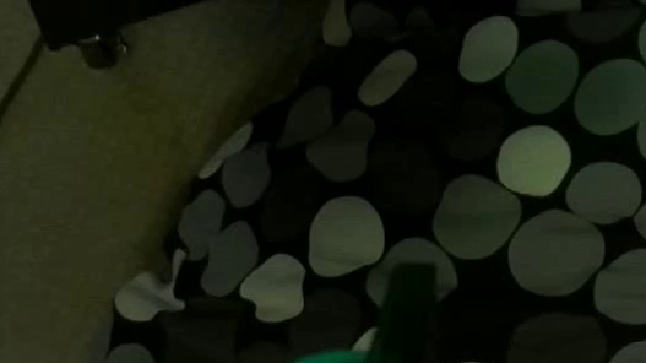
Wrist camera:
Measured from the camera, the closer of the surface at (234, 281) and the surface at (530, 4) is the surface at (530, 4).
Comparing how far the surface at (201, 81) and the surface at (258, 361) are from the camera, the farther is the surface at (201, 81).
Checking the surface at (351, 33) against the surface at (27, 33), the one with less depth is the surface at (351, 33).
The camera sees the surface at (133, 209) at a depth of 135.1 centimeters.
